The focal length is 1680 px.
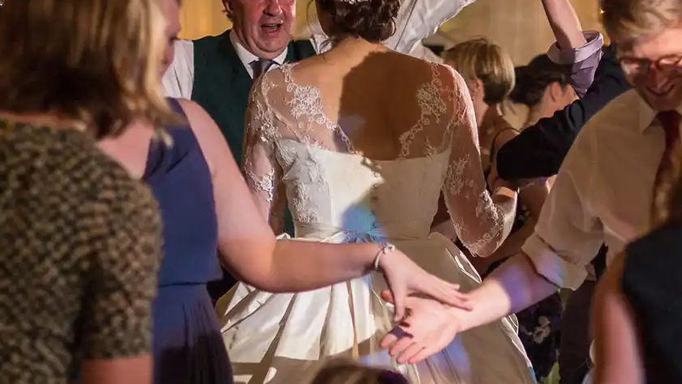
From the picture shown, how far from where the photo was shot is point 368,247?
2.75 m

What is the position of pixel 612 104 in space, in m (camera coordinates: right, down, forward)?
(0.46, -0.15, 2.82)

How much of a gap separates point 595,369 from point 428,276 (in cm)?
89

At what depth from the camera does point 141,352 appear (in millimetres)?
1918

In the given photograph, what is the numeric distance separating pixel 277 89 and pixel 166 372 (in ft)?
3.57

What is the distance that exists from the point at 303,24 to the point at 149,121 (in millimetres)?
6368

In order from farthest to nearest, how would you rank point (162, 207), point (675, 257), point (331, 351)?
point (331, 351) → point (162, 207) → point (675, 257)

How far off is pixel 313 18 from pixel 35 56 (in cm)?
619

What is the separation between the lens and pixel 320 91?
3.37m

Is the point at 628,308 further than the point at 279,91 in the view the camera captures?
No

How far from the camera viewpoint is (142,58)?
6.78 ft

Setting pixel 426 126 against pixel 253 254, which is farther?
pixel 426 126

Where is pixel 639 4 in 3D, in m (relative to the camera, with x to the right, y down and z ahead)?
(0.45, -0.28, 2.54)

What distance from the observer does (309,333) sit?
10.9ft

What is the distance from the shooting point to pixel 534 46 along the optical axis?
365 inches

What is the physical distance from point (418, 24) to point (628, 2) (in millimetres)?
1940

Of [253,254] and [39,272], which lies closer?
[39,272]

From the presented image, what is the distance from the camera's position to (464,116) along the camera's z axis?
3440 millimetres

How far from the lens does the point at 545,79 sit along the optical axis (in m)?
5.24

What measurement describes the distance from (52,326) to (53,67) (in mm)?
334

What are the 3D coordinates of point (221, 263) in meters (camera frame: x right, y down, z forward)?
(-0.24, 0.15, 3.40)

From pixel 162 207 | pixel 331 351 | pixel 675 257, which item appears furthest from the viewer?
pixel 331 351

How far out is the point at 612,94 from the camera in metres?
3.32
